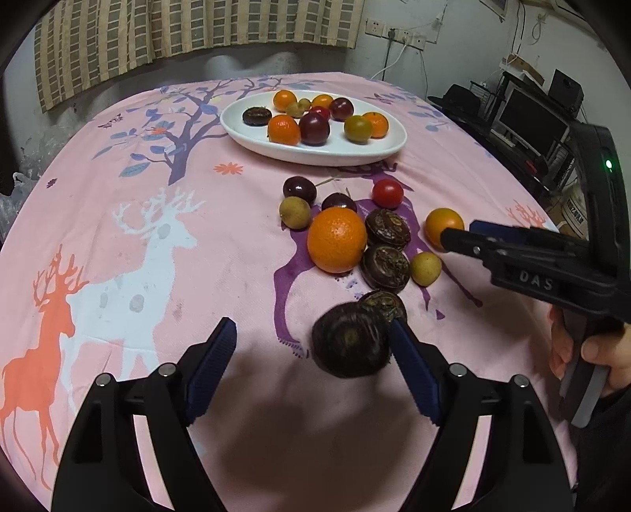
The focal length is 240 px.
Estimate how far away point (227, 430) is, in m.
0.105
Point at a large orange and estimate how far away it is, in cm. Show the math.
Location: (336, 237)
Opposite edges: (326, 271), (347, 208)
Span in the image = √((347 − 326)² + (271 − 208)²) = 66 px
Actual span ≈ 4.5 cm
Depth = focal length × actual span ÷ span in the image = 240 × 4.5 ÷ 66 = 16.4 cm
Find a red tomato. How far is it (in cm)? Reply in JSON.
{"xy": [386, 191], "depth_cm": 21.9}
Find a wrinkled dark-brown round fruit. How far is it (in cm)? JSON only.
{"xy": [349, 336], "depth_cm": 12.1}
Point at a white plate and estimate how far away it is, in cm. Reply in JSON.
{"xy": [369, 153], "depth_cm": 22.6}
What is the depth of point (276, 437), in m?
0.107
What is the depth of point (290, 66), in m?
0.805
